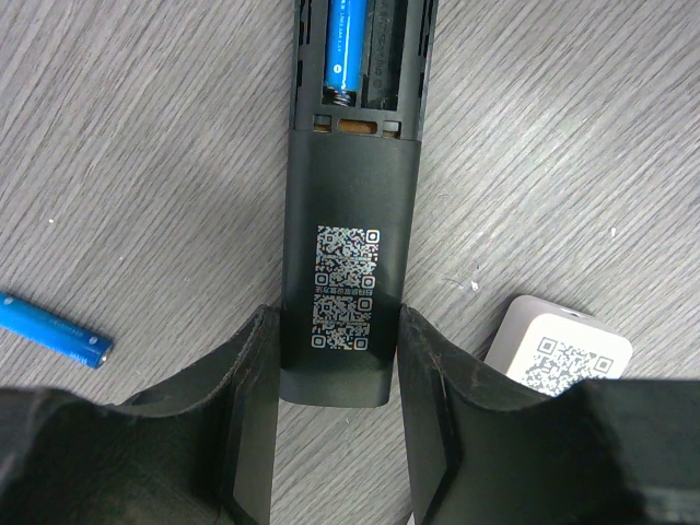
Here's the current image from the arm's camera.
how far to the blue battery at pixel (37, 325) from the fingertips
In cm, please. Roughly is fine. 10 centimetres
